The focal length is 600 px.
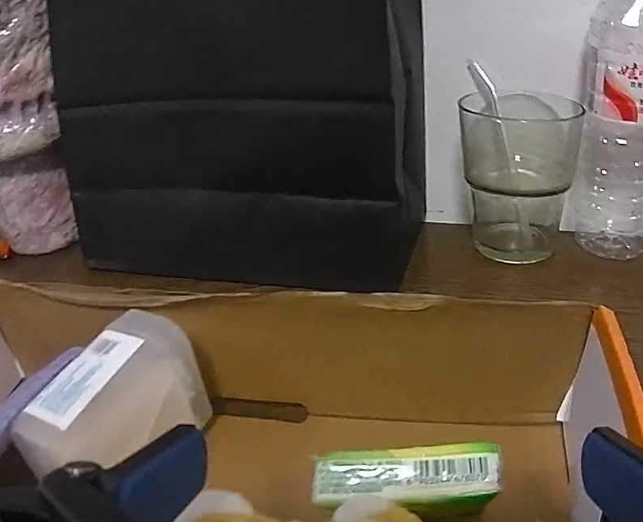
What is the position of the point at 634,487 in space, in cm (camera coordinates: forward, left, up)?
(9.7, -5.9, -4.4)

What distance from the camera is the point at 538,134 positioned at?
347 mm

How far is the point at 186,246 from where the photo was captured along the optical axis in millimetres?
417

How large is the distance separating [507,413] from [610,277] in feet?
0.562

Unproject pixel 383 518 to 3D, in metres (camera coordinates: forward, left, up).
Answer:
(0.171, -0.018, -0.079)

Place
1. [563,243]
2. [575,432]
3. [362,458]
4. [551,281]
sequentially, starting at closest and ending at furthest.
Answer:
[362,458] → [575,432] → [551,281] → [563,243]

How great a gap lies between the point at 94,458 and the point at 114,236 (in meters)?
0.252

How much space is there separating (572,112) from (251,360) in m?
0.288

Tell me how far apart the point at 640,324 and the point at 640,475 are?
0.876 feet

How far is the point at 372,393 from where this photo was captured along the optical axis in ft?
0.892

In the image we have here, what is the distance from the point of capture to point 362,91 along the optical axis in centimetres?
32.4

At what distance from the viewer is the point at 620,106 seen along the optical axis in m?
0.338

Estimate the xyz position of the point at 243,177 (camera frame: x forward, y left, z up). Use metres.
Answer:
(0.381, 0.050, 0.053)

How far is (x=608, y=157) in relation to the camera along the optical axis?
363mm

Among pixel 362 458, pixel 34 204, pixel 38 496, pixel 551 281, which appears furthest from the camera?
pixel 34 204

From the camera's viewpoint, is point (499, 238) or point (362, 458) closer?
point (362, 458)

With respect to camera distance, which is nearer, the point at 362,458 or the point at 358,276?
the point at 362,458

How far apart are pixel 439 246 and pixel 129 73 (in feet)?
0.834

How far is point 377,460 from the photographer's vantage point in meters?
0.194

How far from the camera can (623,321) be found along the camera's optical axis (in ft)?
1.086

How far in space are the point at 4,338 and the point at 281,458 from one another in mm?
184

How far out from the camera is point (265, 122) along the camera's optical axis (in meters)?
0.357

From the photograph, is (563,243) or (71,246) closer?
(563,243)
